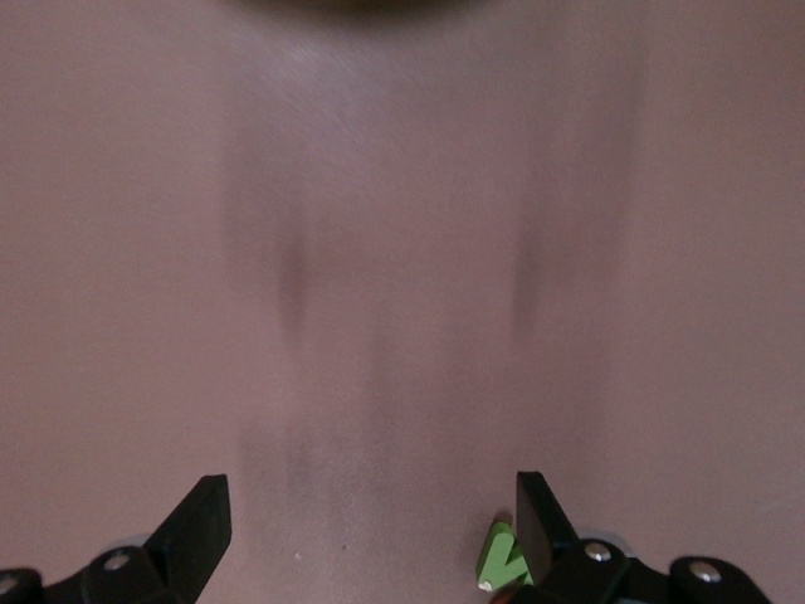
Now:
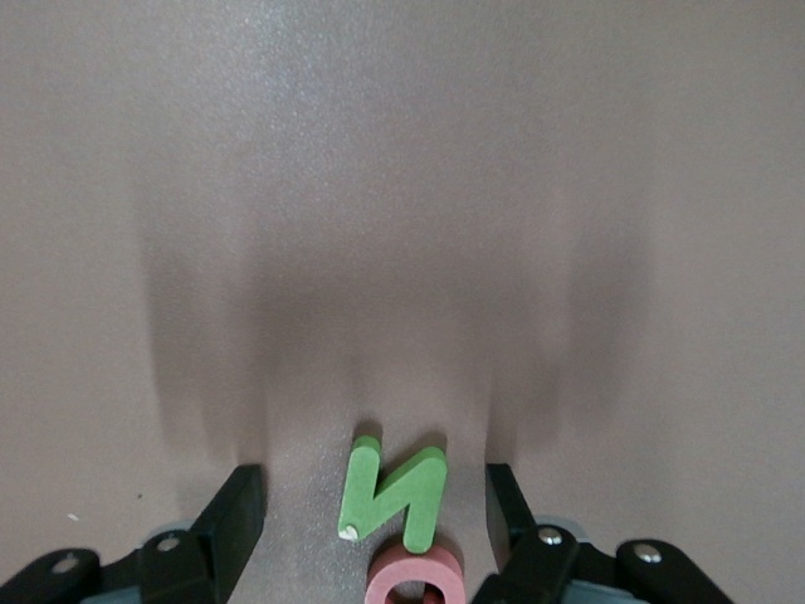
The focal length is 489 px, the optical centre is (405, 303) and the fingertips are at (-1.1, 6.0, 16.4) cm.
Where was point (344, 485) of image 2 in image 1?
[485, 558]
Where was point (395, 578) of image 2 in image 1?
out of view
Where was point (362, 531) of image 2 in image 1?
[495, 584]
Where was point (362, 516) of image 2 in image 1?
[496, 575]
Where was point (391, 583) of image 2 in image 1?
out of view
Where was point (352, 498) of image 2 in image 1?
[490, 566]
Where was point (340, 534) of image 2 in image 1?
[479, 586]
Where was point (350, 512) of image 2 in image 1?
[487, 574]
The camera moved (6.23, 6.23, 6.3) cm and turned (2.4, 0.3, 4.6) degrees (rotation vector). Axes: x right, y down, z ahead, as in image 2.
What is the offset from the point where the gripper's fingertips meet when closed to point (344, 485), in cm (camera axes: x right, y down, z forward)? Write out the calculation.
In image 1: (485, 558)
Lens distortion: small
Corrected for the turn = (485, 558) rotated by (-2.4, -0.3, -4.6) degrees = (506, 577)
Parallax in x = 506 - 344 = 162 px
Pixels from centre = 506 - 405 = 101 px
Depth = (focal length * move right - pixels from centre * move ahead) / parallax = (489 * 6.23 - 101 * 6.3) / 162 = (3046.47 - 636.3) / 162 = 2410.17 / 162 = 14.9 cm
Right of the camera = (x - centre x) * depth / focal length = (344 - 405) * 14.9 / 489 = -1.9 cm
Down from the camera = (y - centre y) * depth / focal length = (485 - 303) * 14.9 / 489 = 5.5 cm
From the fingertips = (right, down, depth) - fingertips = (-1.9, 5.5, 14.9) - (-1.1, 6.0, 16.4) = (-0.8, -0.5, -1.5) cm
Between the fingers? yes
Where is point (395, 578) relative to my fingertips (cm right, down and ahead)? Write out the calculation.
In image 1: out of view, so can't triangulate
Depth: about 15.0 cm
Right of the camera = (x - centre x) * depth / focal length = (395 - 405) * 15.0 / 489 = -0.3 cm
Down from the camera = (y - centre y) * depth / focal length = (578 - 303) * 15.0 / 489 = 8.4 cm
From the fingertips = (right, down, depth) - fingertips = (-0.3, 8.4, 15.0) - (-1.1, 6.0, 16.4) = (0.8, 2.4, -1.4) cm
Between the fingers? no
